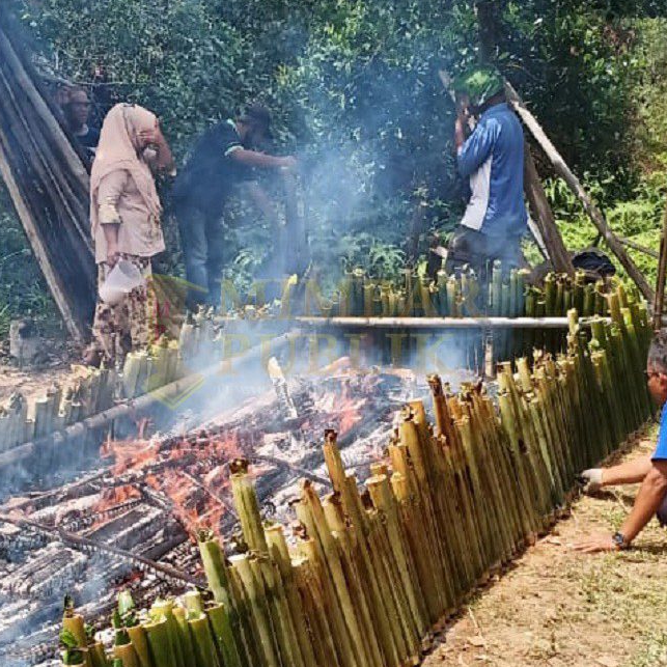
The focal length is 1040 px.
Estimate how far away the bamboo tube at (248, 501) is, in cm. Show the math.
Edge pixels: (237, 458), (257, 554)
Actual size ≈ 29.4 cm
Apparent size = √((257 - 237)² + (554 - 458)²) = 98 px
Depth = focal length · actual size / apparent size = 1040 · 29.4 / 98 = 312.0 cm
